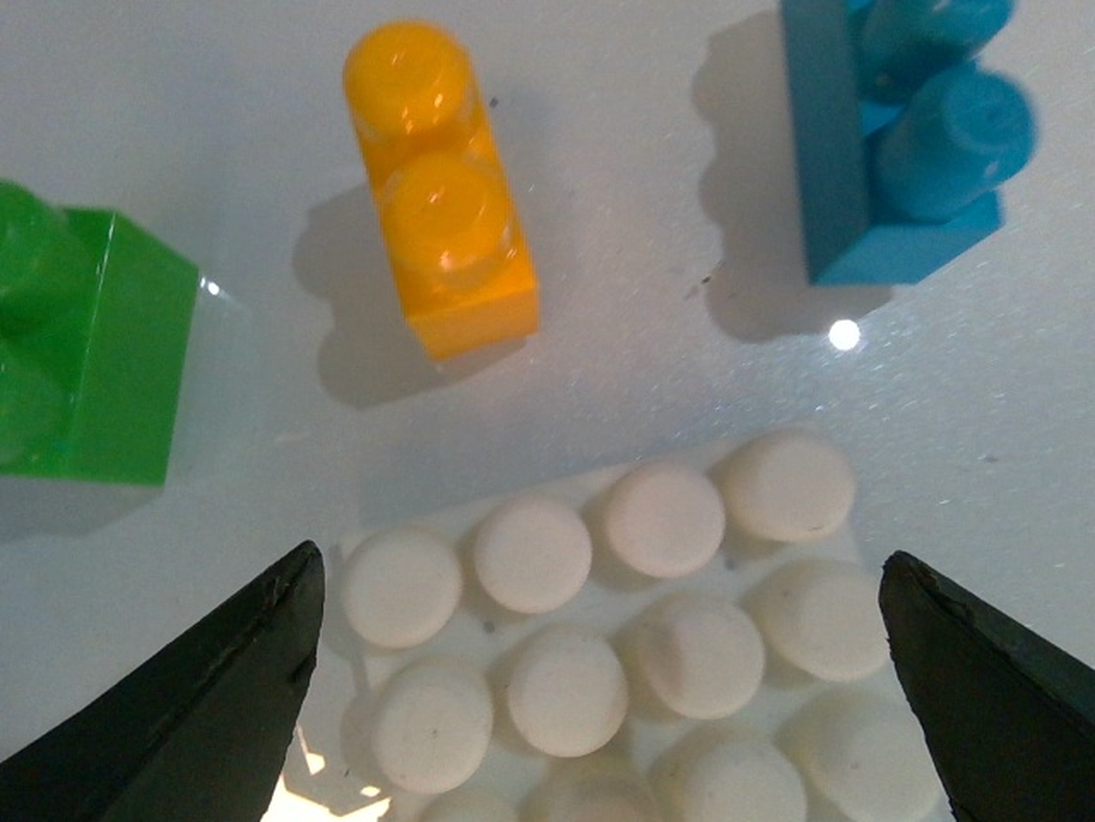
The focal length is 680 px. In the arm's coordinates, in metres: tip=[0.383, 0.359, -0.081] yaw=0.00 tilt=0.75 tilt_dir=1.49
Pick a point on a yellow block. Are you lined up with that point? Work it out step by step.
Yellow block: pixel (457, 252)
Spot straight below the gripper: (555, 571)
Offset right in the image ≈ -0.026 m
Offset up in the image ≈ 0.066 m
Image right, in the arm's axes = (cos(yaw), sin(yaw)) = (cos(0.00), sin(0.00)) = (1.000, 0.000)
Image up, in the arm's axes = (-sin(yaw), cos(yaw)) = (0.000, 1.000)
Move = offset right × image right + offset up × image up = -0.026 × (1.000, 0.000) + 0.066 × (0.000, 1.000) = (-0.026, 0.066) m
New position = tip + move = (0.383, 0.359) + (-0.026, 0.066) = (0.357, 0.425) m
Distance to move = √((-0.026)² + 0.066²) = 0.071 m
Lined up (within 0.02 m)? 0.071 ≥ 0.02, so no
